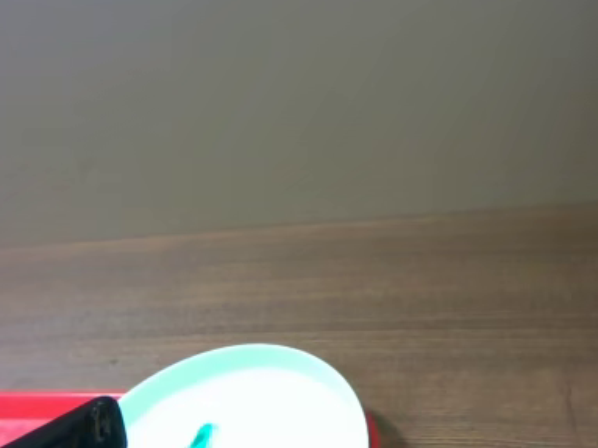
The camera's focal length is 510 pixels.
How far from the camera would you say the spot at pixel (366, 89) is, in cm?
It's 56.0 centimeters away.
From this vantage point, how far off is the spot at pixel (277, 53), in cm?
I'd say 56.5 centimeters.
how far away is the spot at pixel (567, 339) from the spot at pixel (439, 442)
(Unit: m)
It's about 0.139 meters.
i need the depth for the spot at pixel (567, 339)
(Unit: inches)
14.2 inches.
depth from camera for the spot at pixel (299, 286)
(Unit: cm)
51.6 centimeters from the camera.
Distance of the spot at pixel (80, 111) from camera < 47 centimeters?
No.
